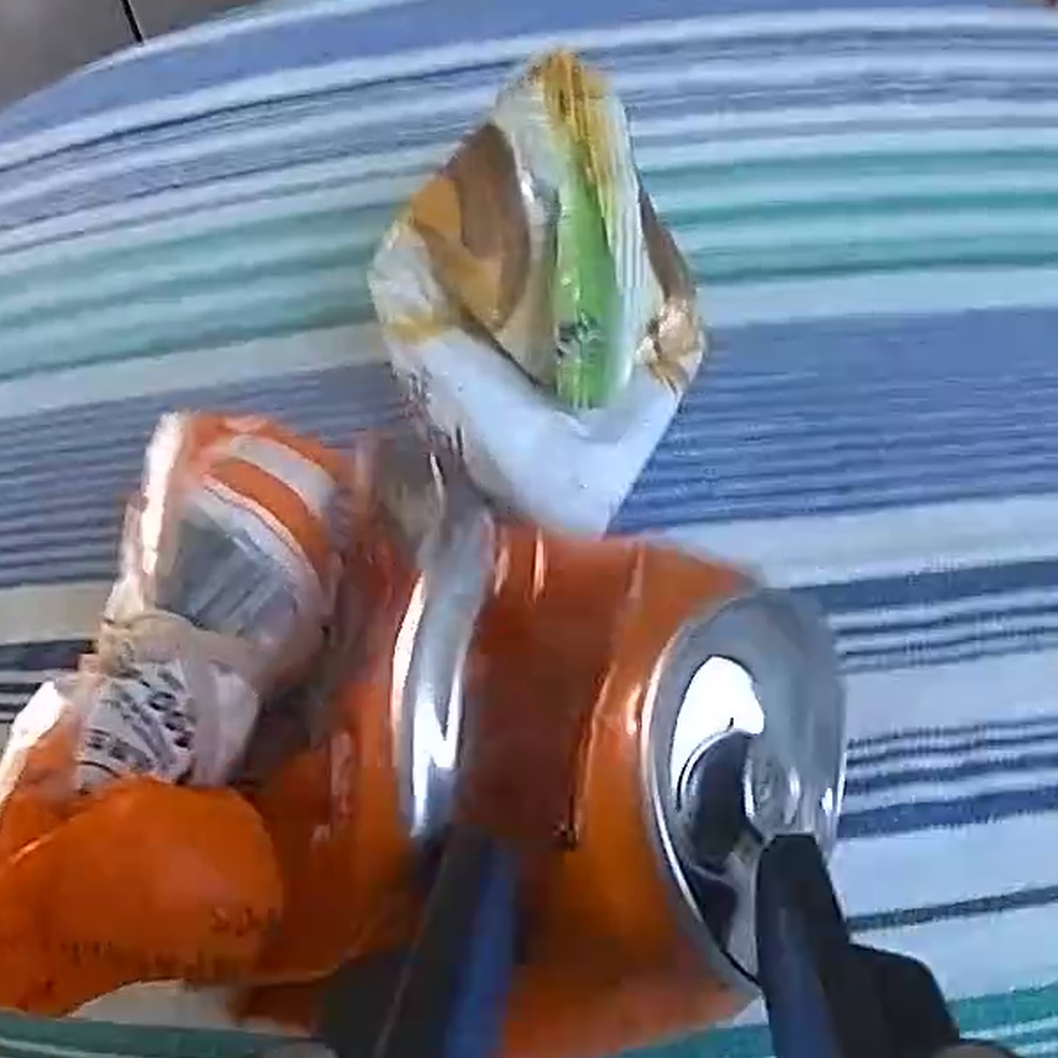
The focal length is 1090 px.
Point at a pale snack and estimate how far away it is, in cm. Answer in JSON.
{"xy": [536, 298], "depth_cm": 17.9}
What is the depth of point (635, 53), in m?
0.30
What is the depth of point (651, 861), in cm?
11.3
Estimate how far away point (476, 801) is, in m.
0.12
